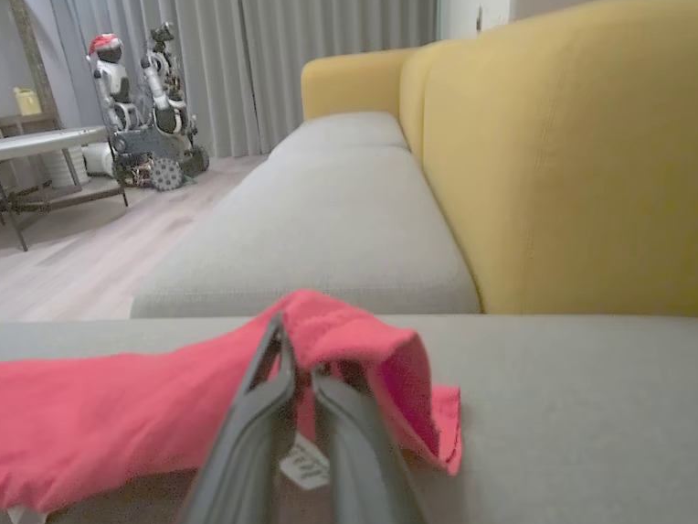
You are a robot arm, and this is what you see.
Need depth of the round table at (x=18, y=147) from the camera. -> about 1.85 metres
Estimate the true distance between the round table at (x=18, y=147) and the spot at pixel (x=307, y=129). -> about 1.31 metres
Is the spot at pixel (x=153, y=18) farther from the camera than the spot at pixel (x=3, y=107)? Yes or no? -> yes
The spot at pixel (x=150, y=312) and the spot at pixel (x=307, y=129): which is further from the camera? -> the spot at pixel (x=307, y=129)
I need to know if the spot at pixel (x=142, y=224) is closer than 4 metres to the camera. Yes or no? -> yes
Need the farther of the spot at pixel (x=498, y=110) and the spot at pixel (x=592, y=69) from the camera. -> the spot at pixel (x=498, y=110)
